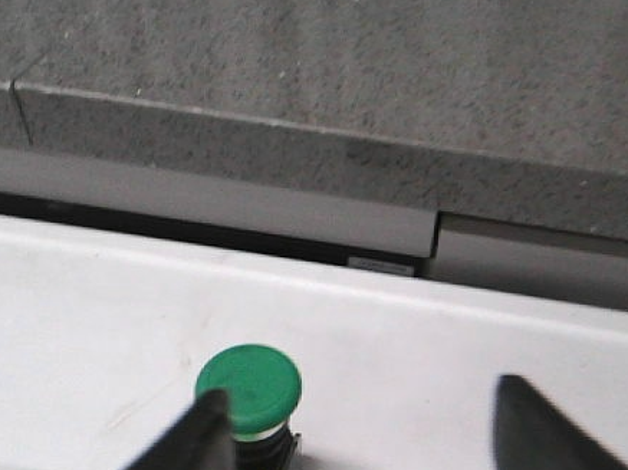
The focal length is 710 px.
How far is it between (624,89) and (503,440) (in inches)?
13.31

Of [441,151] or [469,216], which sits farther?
[469,216]

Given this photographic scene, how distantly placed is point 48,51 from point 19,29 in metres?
0.034

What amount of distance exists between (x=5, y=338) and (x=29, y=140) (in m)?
0.106

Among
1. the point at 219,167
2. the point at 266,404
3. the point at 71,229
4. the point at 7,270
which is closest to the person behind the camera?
the point at 266,404

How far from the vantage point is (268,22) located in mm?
444

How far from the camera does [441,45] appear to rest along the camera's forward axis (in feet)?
1.404

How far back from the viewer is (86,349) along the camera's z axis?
365mm

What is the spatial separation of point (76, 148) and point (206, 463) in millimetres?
323

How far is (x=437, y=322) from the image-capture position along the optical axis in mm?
383

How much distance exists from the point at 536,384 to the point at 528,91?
15.9 centimetres

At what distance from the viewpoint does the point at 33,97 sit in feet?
1.230

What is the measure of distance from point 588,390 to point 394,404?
0.099 m

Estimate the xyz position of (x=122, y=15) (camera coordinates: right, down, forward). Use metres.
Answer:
(-0.116, -0.134, 0.443)

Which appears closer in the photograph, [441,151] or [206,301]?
[441,151]

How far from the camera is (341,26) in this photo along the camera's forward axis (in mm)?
443

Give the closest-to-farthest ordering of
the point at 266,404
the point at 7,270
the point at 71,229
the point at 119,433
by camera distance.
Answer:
1. the point at 266,404
2. the point at 119,433
3. the point at 7,270
4. the point at 71,229

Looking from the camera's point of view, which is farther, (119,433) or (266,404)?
(119,433)

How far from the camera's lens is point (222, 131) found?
363 millimetres

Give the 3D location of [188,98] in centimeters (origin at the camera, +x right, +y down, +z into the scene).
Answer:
(-6.4, -7.0, 36.9)

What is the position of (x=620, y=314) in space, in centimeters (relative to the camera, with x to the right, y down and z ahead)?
(17.2, 4.4, 38.9)

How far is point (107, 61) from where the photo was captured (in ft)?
1.301

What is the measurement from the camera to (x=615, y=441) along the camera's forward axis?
32.7 cm
